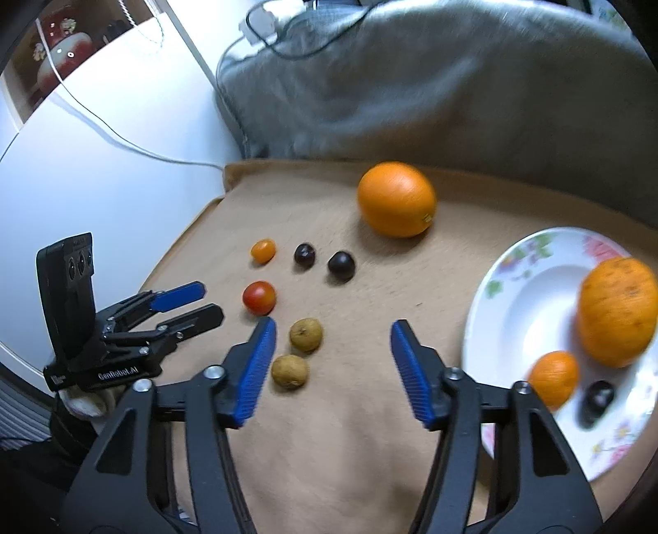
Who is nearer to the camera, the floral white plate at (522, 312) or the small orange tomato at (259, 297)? the floral white plate
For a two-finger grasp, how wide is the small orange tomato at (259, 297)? about 3.2 cm
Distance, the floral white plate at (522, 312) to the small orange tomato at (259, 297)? about 21.8 cm
